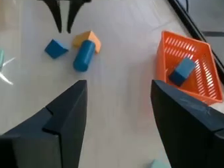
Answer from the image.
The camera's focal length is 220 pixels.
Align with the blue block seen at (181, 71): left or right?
Right
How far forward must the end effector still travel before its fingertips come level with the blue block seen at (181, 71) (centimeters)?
Approximately 28.8 cm
